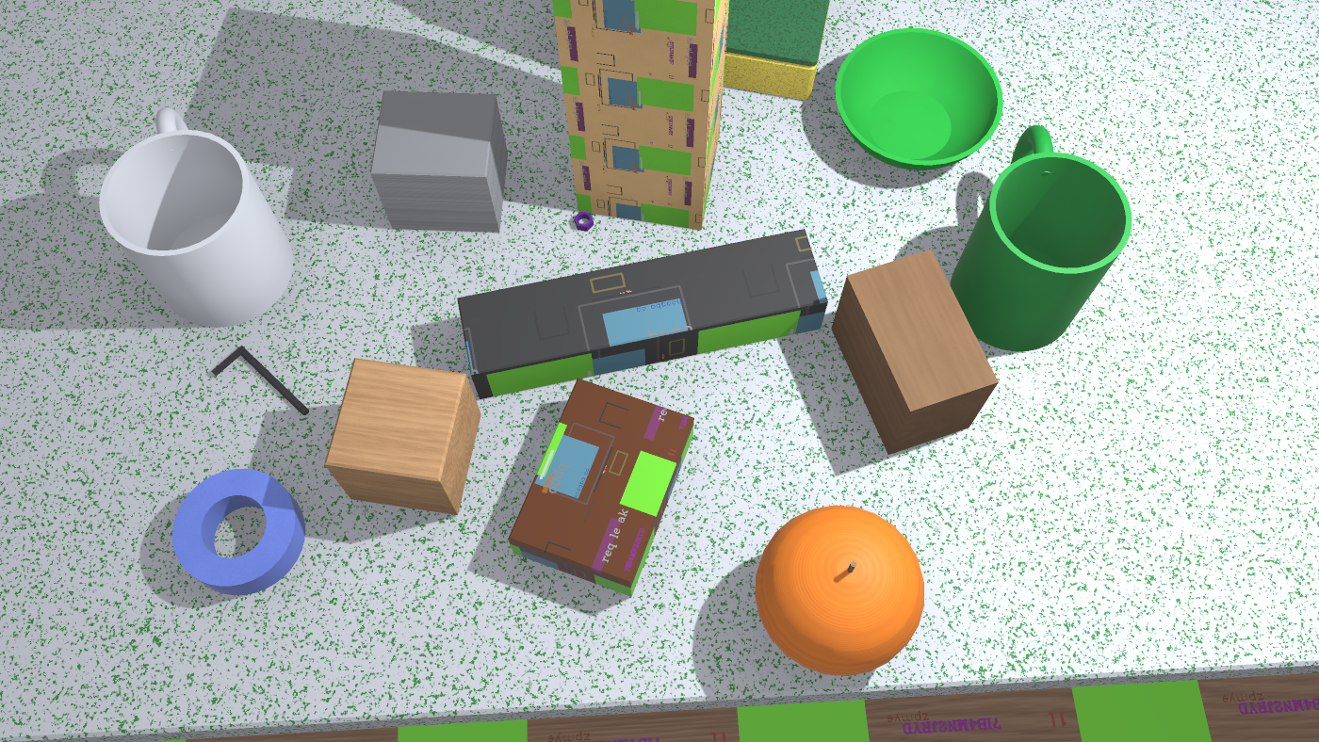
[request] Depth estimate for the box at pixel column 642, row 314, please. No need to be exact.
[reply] That's 62 centimeters.
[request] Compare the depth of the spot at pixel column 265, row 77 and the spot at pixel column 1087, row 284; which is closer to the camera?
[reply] I'd say the spot at pixel column 1087, row 284.
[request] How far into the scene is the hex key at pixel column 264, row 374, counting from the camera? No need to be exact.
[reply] About 64 centimeters.
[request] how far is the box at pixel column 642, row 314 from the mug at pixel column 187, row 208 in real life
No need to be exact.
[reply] ~26 centimeters
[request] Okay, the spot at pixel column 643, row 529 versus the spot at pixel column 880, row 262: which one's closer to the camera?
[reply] I'd say the spot at pixel column 643, row 529.
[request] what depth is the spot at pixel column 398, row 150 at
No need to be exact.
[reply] Its depth is about 63 centimeters.
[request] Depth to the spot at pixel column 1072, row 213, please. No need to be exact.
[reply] 63 centimeters, roughly.
